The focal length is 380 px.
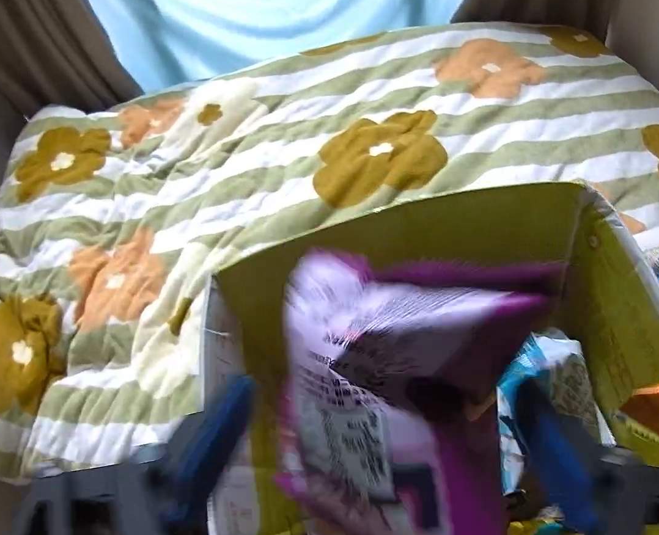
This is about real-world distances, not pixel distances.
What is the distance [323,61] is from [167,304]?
0.863m

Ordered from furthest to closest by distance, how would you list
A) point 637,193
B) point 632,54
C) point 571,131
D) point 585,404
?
point 632,54
point 571,131
point 637,193
point 585,404

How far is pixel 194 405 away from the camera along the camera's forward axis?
1.936ft

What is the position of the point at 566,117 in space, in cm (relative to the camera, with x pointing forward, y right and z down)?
(80.6, 62.3, -41.9)

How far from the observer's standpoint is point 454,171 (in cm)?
76.3

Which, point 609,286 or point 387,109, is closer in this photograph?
point 609,286

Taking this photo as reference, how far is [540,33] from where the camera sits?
1037mm

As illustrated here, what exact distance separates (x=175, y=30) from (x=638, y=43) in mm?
1822

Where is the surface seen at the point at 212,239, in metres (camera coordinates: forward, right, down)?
(0.798, -0.258, -0.062)

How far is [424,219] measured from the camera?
0.857 ft

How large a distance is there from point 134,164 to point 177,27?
2.160 feet

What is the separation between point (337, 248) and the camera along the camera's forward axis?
0.269m

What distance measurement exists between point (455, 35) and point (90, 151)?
1.264 metres

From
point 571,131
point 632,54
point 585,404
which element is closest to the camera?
point 585,404

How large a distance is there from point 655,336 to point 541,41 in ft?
4.265

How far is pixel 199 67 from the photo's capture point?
1332 millimetres

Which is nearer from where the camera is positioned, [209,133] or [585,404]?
[585,404]

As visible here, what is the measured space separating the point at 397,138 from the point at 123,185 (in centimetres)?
76.9

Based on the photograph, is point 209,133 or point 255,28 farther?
point 255,28

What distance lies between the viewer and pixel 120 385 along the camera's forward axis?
646 mm

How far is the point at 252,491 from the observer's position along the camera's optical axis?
214 millimetres

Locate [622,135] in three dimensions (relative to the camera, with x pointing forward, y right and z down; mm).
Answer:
(729, 760, -371)

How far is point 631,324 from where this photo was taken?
20.4 cm
